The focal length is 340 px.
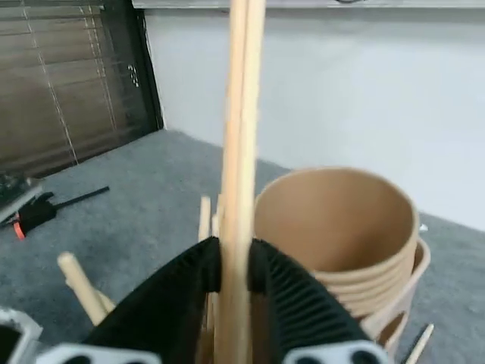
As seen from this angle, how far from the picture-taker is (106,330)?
0.261ft

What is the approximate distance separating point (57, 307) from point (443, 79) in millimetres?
451

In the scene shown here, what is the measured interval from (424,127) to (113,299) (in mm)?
381

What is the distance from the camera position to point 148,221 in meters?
0.440

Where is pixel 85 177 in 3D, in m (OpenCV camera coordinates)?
(-0.268, -0.009, 0.555)

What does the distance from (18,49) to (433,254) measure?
65.2 cm

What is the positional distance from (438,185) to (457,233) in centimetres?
5.8

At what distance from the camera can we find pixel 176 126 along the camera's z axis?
2.361ft

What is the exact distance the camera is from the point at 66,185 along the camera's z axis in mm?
534

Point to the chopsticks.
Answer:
(240, 113)

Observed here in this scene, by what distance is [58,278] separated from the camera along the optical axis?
0.364 meters

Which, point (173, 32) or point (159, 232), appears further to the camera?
point (173, 32)

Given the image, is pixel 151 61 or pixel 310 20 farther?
pixel 151 61

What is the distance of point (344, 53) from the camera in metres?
0.416

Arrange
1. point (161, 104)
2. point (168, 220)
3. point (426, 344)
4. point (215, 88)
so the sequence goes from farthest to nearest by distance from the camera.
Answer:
point (161, 104) > point (215, 88) > point (168, 220) > point (426, 344)

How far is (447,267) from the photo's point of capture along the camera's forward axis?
0.350 meters

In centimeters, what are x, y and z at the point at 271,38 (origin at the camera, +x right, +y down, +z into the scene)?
(2.8, -20.0, 47.5)

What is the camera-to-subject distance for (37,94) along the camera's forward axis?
574 millimetres
